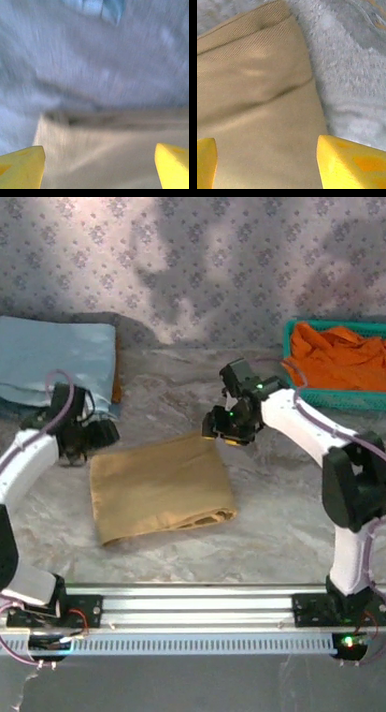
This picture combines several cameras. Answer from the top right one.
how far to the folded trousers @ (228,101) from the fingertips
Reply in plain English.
Straight-line range from the fingertips to the folded trousers @ (228,101): 9 centimeters.
